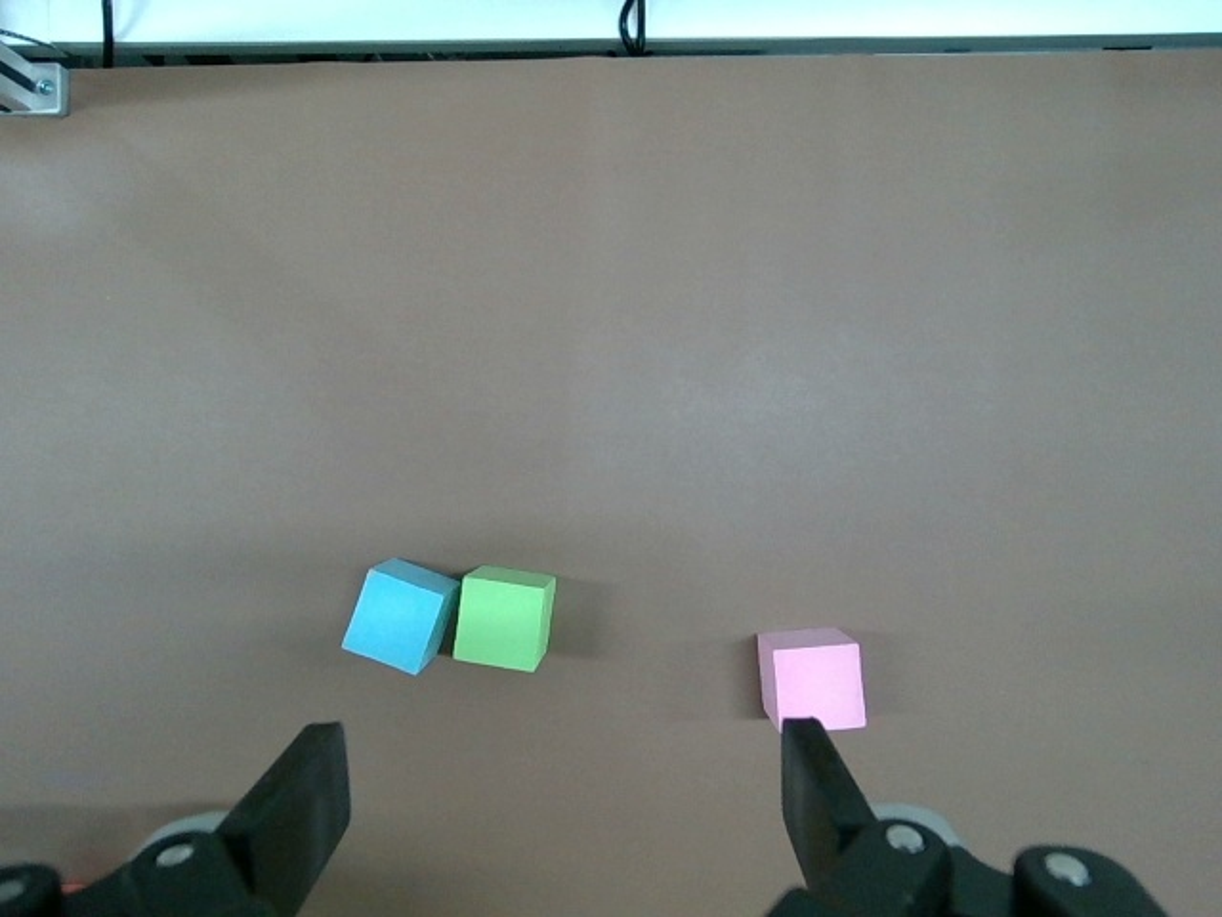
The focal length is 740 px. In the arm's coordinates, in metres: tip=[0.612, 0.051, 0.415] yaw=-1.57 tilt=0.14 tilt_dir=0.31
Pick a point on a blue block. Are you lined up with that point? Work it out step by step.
Blue block: pixel (405, 606)
Spot straight below the gripper: (620, 546)
Gap right in the picture ≈ -0.153 m
Gap up in the picture ≈ -0.036 m
Picture right, in the arm's axes = (cos(yaw), sin(yaw)) = (cos(-1.57), sin(-1.57)) = (0.001, -1.000)
Picture up, in the arm's axes = (-sin(yaw), cos(yaw)) = (1.000, 0.001)
Move = gap right * picture right + gap up * picture up = -0.153 * (0.001, -1.000) + (-0.036) * (1.000, 0.001) = (-0.036, 0.153) m
New position = tip + move = (0.612, 0.051) + (-0.036, 0.153) = (0.576, 0.204) m
Distance to move = sqrt((-0.036)^2 + 0.153^2) = 0.157 m
Lined up (within 0.02 m)? 0.157 >= 0.02, so no
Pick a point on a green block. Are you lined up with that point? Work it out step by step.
Green block: pixel (503, 602)
Spot straight below the gripper: (620, 546)
Gap right in the picture ≈ -0.082 m
Gap up in the picture ≈ -0.033 m
Picture right, in the arm's axes = (cos(yaw), sin(yaw)) = (cos(-1.57), sin(-1.57)) = (0.001, -1.000)
Picture up, in the arm's axes = (-sin(yaw), cos(yaw)) = (1.000, 0.001)
Move = gap right * picture right + gap up * picture up = -0.082 * (0.001, -1.000) + (-0.033) * (1.000, 0.001) = (-0.033, 0.082) m
New position = tip + move = (0.612, 0.051) + (-0.033, 0.082) = (0.579, 0.133) m
Distance to move = sqrt((-0.033)^2 + 0.082^2) = 0.088 m
Lined up (within 0.02 m)? 0.088 >= 0.02, so no
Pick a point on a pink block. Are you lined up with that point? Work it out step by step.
Pink block: pixel (808, 667)
Spot straight below the gripper: (620, 546)
Gap right in the picture ≈ 0.134 m
Gap up in the picture ≈ -0.082 m
Picture right, in the arm's axes = (cos(yaw), sin(yaw)) = (cos(-1.57), sin(-1.57)) = (0.001, -1.000)
Picture up, in the arm's axes = (-sin(yaw), cos(yaw)) = (1.000, 0.001)
Move = gap right * picture right + gap up * picture up = 0.134 * (0.001, -1.000) + (-0.082) * (1.000, 0.001) = (-0.082, -0.134) m
New position = tip + move = (0.612, 0.051) + (-0.082, -0.134) = (0.530, -0.083) m
Distance to move = sqrt((-0.082)^2 + (-0.134)^2) = 0.157 m
Lined up (within 0.02 m)? 0.157 >= 0.02, so no
